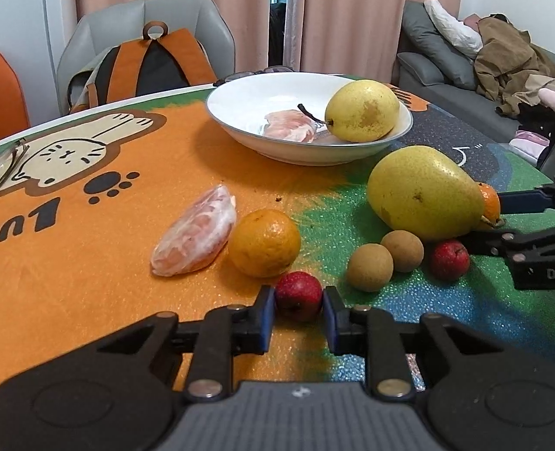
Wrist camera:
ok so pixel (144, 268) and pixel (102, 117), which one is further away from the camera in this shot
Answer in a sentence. Of pixel (144, 268) and pixel (102, 117), the more remote from the camera is pixel (102, 117).
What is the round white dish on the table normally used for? It is normally used for holding or serving food.
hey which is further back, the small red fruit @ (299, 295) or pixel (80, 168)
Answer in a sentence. Depth comparison of the small red fruit @ (299, 295) and pixel (80, 168): the farther is pixel (80, 168).
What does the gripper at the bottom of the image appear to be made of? Black plastic
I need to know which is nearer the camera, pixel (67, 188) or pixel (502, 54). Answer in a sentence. Of the two, pixel (67, 188) and pixel (502, 54), the one nearest the camera is pixel (67, 188).
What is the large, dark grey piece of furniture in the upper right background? A sofa or armchair
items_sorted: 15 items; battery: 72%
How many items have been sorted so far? A total of 15 items have been sorted so far.
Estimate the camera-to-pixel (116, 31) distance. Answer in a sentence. The distance from the camera to pixel (116, 31) is 650 mm.
